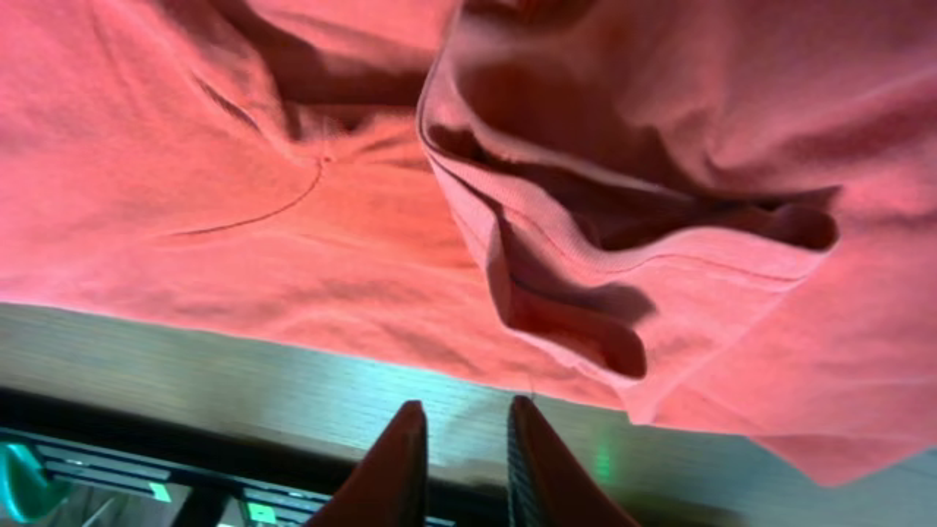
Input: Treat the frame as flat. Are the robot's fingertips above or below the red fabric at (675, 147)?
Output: The robot's fingertips appear below the red fabric at (675, 147) in the frame.
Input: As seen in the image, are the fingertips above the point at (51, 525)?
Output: Yes.
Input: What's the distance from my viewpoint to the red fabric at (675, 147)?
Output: Looks like 11.5cm.
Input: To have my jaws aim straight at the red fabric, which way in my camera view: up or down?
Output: Shift up, then it points at the red fabric.
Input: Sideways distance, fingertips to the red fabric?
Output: It comes to 5.1cm to the right.
